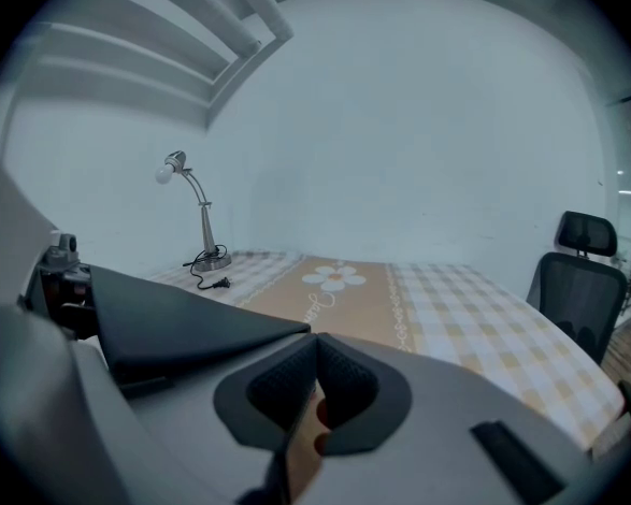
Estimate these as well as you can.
the depth at point column 224, row 189 (cm)?
Close to 72.5 cm.
What's nearer the camera in this picture, point column 388, row 285 or point column 383, row 220?
Pretty sure it's point column 388, row 285.
What's the camera's distance to point column 238, row 233 (cm)?
Its depth is about 75.5 cm.
At what distance from the camera does point column 343, row 330 appear (cm)?
It's about 24.2 cm away.
